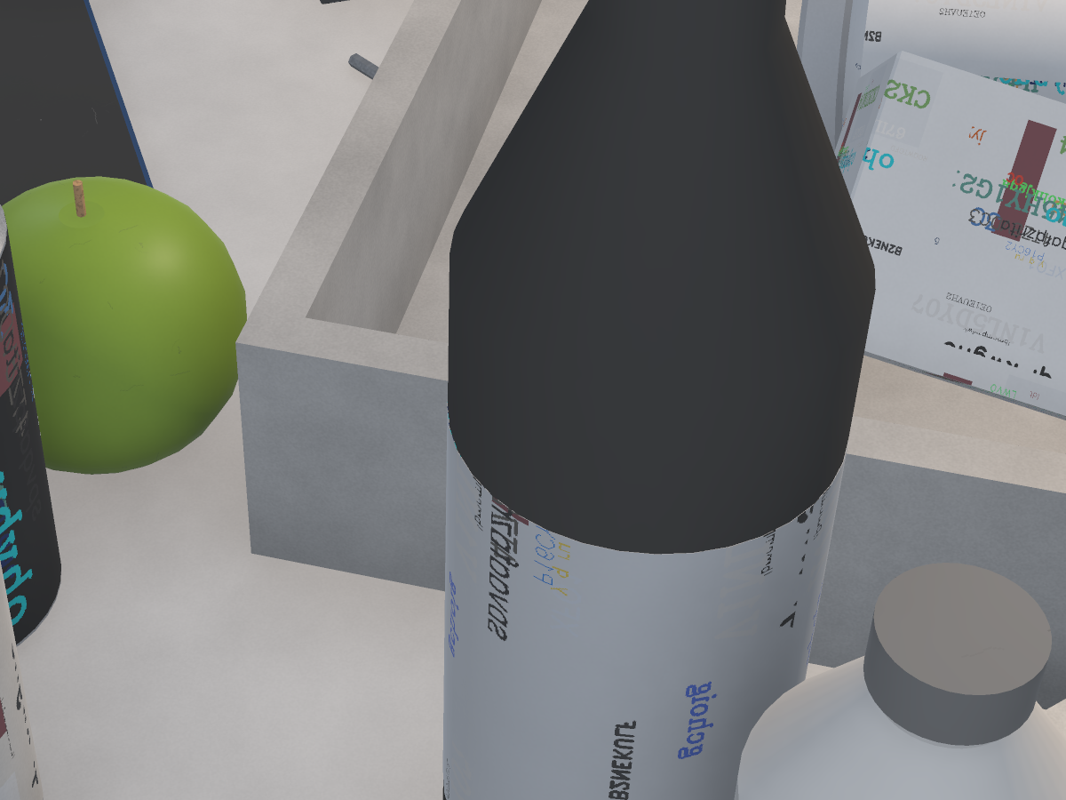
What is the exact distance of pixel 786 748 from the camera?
390 millimetres

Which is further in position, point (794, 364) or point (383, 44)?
point (383, 44)

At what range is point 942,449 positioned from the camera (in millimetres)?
515

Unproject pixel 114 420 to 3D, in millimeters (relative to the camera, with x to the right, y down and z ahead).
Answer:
(-109, 5, 564)

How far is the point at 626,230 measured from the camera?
35.0cm

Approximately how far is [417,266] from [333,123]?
3.79 inches

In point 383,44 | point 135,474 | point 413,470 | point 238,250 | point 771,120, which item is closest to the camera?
point 771,120

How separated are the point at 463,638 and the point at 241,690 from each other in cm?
13.8

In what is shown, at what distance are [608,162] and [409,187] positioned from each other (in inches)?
11.40

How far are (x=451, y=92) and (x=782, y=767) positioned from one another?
32.9cm

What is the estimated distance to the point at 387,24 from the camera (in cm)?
78.3

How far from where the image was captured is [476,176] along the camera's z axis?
0.71 metres

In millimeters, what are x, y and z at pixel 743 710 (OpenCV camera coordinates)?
(41, 60, 420)

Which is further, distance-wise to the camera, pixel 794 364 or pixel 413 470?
pixel 413 470

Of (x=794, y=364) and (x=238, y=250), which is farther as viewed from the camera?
(x=238, y=250)

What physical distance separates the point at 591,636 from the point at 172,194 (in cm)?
34.9

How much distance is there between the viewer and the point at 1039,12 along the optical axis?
0.62m

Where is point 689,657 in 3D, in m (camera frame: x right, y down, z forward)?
(0.029, 0.048, 0.401)

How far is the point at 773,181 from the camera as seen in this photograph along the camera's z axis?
1.150 feet

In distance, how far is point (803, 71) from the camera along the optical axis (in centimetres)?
35.8

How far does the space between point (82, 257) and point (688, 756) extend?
227 millimetres

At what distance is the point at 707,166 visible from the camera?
345mm

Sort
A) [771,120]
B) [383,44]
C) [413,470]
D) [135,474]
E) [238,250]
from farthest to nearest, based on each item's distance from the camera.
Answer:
[383,44], [238,250], [135,474], [413,470], [771,120]
